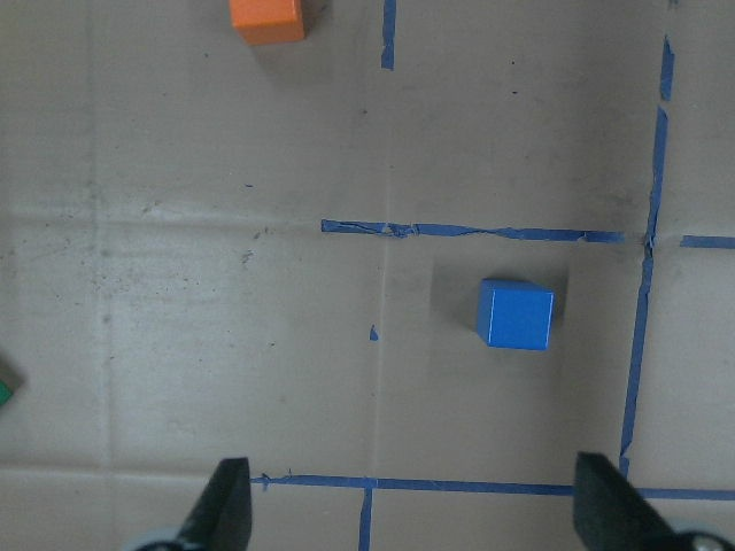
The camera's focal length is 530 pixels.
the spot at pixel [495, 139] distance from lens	46 cm.
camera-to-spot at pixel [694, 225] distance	47 cm.
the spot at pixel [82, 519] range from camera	51 cm.
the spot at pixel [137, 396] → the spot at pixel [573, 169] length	44 cm.
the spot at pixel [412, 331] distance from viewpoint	48 cm.
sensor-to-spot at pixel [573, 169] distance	46 cm.
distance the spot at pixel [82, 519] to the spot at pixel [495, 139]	52 cm.
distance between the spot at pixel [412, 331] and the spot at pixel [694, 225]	26 cm.
